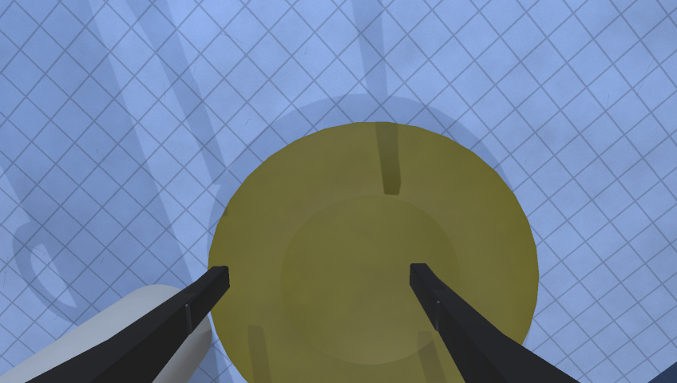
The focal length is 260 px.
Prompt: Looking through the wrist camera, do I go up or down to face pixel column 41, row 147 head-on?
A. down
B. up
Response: B. up

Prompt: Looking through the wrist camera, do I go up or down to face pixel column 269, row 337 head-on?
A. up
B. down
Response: B. down

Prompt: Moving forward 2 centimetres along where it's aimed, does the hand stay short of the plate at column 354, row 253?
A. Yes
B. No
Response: A. Yes

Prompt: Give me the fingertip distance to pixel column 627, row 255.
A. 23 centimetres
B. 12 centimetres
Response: A. 23 centimetres

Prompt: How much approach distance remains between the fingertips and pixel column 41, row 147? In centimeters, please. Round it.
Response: 4 centimetres.

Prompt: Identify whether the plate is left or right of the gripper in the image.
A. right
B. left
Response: A. right

